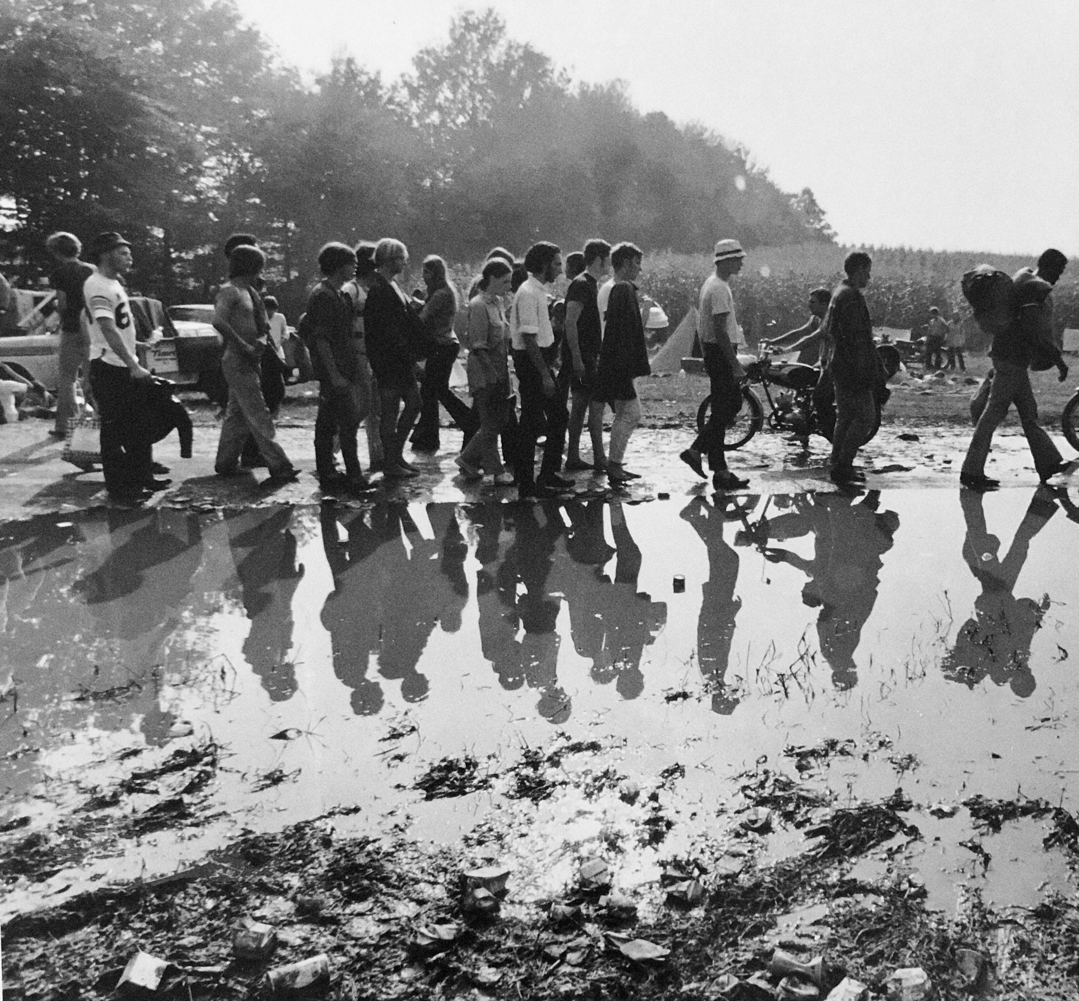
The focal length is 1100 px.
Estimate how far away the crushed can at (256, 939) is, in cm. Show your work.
Edges: (232, 939), (276, 939)
Actual span: about 11.7 cm
Span in the image = 276 - 232 = 44 px
Distance from the camera = focal length * actual span / span in the image = 1100 * 11.7 / 44 = 292.5 cm
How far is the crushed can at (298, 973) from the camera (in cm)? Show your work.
Edges: (270, 984), (329, 966)
Actual span: about 15.5 cm
Span in the image = sqrt((329 - 270)^2 + (984 - 966)^2) = 62 px
Distance from the camera = focal length * actual span / span in the image = 1100 * 15.5 / 62 = 275.0 cm
